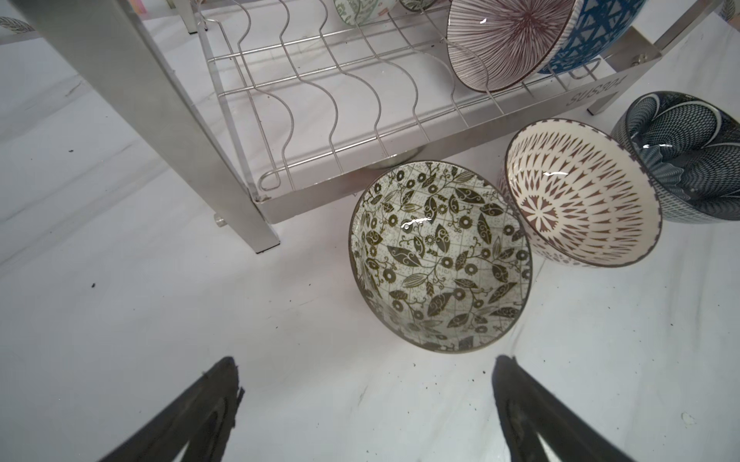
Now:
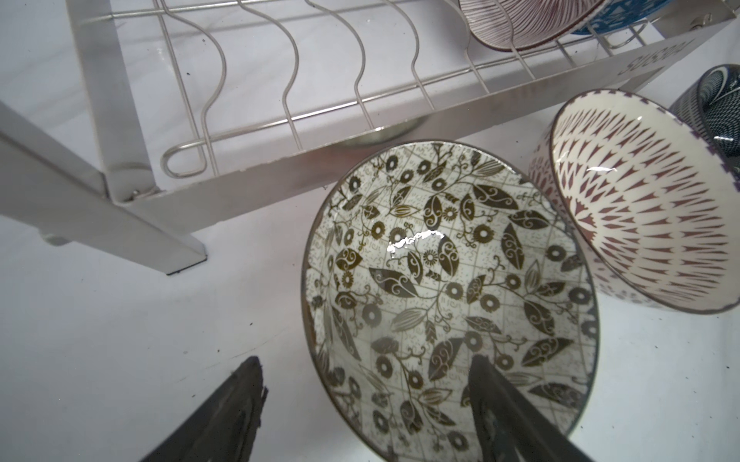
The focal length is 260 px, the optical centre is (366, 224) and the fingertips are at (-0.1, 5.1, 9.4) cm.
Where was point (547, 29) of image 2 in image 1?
[515, 74]
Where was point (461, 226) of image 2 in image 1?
[450, 218]
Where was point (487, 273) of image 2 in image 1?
[469, 249]
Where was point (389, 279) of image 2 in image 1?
[401, 254]
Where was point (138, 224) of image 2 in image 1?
[258, 216]
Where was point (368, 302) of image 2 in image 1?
[386, 267]
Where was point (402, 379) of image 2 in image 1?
[409, 313]
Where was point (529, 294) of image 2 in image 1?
[495, 260]
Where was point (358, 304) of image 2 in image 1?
[380, 267]
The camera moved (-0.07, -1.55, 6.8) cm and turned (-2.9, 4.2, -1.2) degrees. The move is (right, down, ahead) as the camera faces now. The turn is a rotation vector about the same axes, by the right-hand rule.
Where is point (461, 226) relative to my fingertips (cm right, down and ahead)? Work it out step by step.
Match in image 1: (450, 218)
Lens distortion: small
Without the rotation = (450, 218) rotated by (2.9, -4.2, 1.2) degrees = (430, 207)
Parallax in x = 430 − 461 = -31 px
Pixels from centre = 430 − 366 = 64 px
Depth = (focal length × move right − pixels from centre × move ahead) ÷ parallax = (260 × (-0.07) − 64 × 6.8) ÷ (-31) = (-18.2 − 435.2) ÷ (-31) = -453.4 ÷ (-31) = 14.6 cm
Right of the camera = (x − centre x) × depth ÷ focal length = (461 − 366) × 14.6 ÷ 260 = 5.3 cm
Down from the camera = (y − centre y) × depth ÷ focal length = (226 − 224) × 14.6 ÷ 260 = 0.1 cm
Offset = (right, down, depth) − fingertips = (5.3, 0.1, 14.6) − (-0.1, 5.1, 9.4) = (5.4, -5.0, 5.2) cm
Between the fingers? no
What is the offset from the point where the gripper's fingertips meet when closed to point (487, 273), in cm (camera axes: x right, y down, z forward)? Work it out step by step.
Match in image 1: (469, 249)
Lens distortion: small
Without the rotation = (469, 249) rotated by (2.9, -4.2, 1.2) degrees = (447, 237)
Parallax in x = 447 − 487 = -40 px
Pixels from centre = 447 − 366 = 81 px
Depth = (focal length × move right − pixels from centre × move ahead) ÷ parallax = (260 × (-0.07) − 81 × 6.8) ÷ (-40) = (-18.2 − 550.8) ÷ (-40) = -569 ÷ (-40) = 14.2 cm
Right of the camera ≈ 6.6 cm
Down from the camera ≈ 2.5 cm
Offset = (right, down, depth) − fingertips = (6.6, 2.5, 14.2) − (-0.1, 5.1, 9.4) = (6.7, -2.6, 4.8) cm
Between the fingers? no
